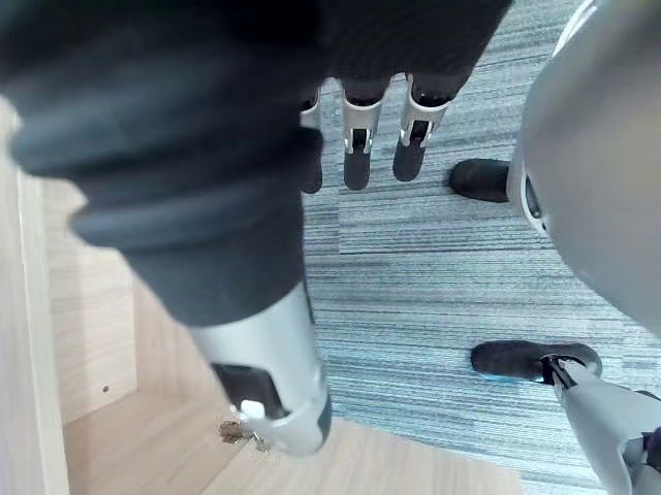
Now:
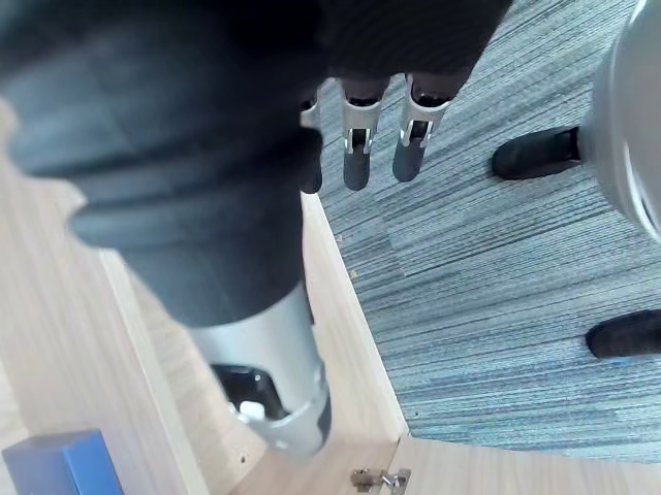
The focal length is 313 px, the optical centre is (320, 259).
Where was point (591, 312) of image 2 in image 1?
[482, 331]
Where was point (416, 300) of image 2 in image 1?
[342, 278]
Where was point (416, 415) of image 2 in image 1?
hidden
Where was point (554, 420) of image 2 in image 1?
[421, 417]
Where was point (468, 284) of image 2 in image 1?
[392, 277]
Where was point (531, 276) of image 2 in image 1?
[446, 286]
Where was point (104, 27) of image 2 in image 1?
on the gripper
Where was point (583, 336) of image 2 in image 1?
[469, 350]
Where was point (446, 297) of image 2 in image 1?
[369, 283]
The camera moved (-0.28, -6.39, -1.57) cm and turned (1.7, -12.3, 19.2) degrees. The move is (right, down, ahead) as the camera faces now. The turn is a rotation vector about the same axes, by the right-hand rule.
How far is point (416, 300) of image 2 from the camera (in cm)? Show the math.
Same point in image 1: (342, 278)
Lens distortion: small
With the camera's turn undone = (342, 278) rotated by (-1.7, 12.3, -19.2) degrees = (417, 268)
Shift in y = 268 - 300 = -32 px
Pixels from centre = 268 - 259 = 9 px
Depth = (focal length × move down - pixels from centre × move ahead) / shift = (313 × (-6.39) - 9 × (-1.57)) / (-32) = (-2000.07 - (-14.13)) / (-32) = -1985.94 / (-32) = 62.1 cm
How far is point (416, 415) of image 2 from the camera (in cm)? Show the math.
Same point in image 1: hidden, so can't triangulate
Depth by eye ≈ 66.5 cm
